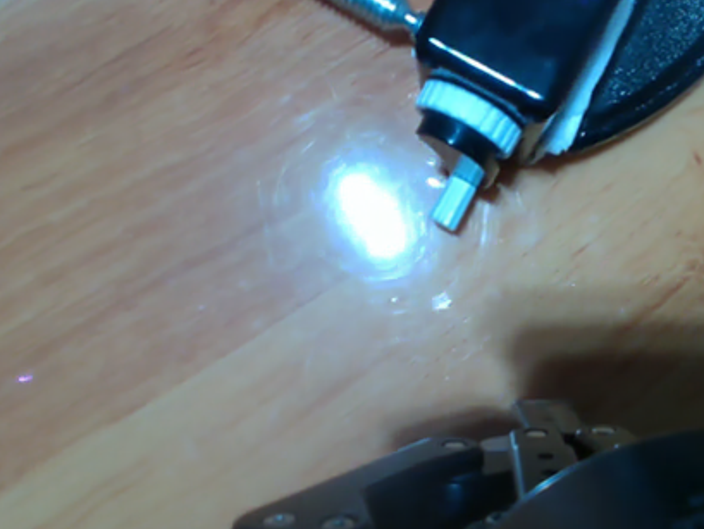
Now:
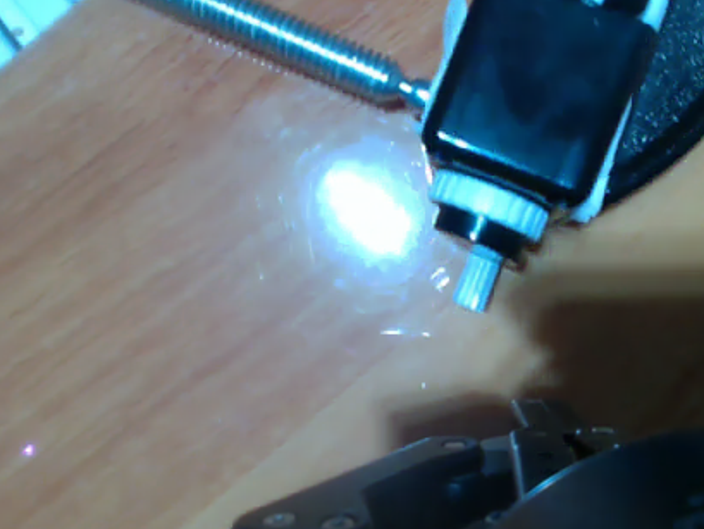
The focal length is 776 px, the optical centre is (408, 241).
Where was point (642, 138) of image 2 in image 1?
[621, 92]
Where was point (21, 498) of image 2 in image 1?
[11, 356]
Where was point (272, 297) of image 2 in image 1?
[266, 201]
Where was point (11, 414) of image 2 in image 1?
[13, 278]
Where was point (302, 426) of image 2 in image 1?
[277, 322]
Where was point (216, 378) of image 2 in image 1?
[204, 268]
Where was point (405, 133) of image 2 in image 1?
[406, 67]
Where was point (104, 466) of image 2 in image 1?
[91, 336]
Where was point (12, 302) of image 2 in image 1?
[28, 176]
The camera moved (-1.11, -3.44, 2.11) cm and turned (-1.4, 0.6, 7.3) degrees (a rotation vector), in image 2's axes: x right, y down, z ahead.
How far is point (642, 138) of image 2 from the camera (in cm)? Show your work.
In image 1: (621, 92)
Lens distortion: small
Corrected for the turn = (621, 92) rotated by (1.4, -0.6, -7.3) degrees = (592, 47)
Parallax in y = 47 - 138 = -91 px
Pixels from centre = 47 - 241 = -194 px
Depth = (focal length * move down - pixels from centre * move ahead) / parallax = (776 * (-3.44) - (-194) * 2.11) / (-91) = (-2669.44 - (-409.34)) / (-91) = -2260.1 / (-91) = 24.8 cm
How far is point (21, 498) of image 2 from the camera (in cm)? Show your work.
In image 1: (11, 356)
Lens distortion: small
Corrected for the turn = (11, 356) rotated by (1.4, -0.6, -7.3) degrees = (19, 387)
Parallax in y = 387 - 498 = -111 px
Pixels from centre = 387 - 241 = 146 px
Depth = (focal length * move down - pixels from centre * move ahead) / parallax = (776 * (-3.44) - 146 * 2.11) / (-111) = (-2669.44 - 308.06) / (-111) = -2977.5 / (-111) = 26.8 cm
